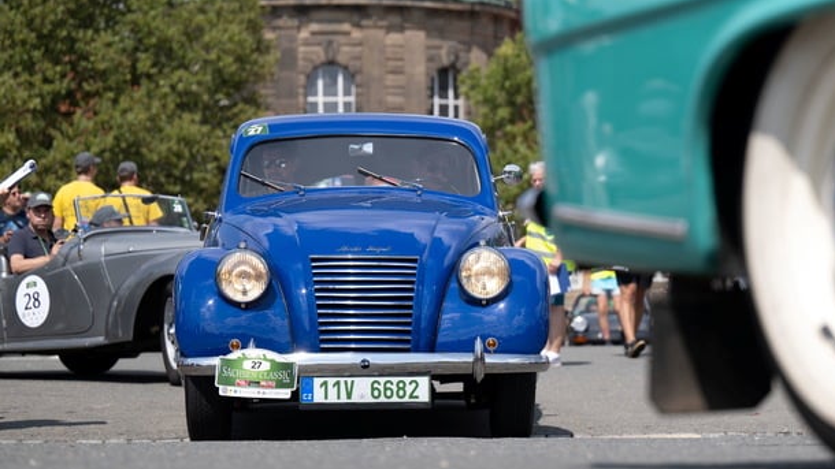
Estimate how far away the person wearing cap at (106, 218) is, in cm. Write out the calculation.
Edge pixels: (88, 222), (123, 221)
Physical span ≈ 27.3 cm
Apparent span = √((123 − 88)² + (222 − 221)²) = 35 px
Focal length ≈ 2240 px
Distance = focal length × physical span ÷ apparent span = 2240 × 27.3 ÷ 35 = 1747.2 cm
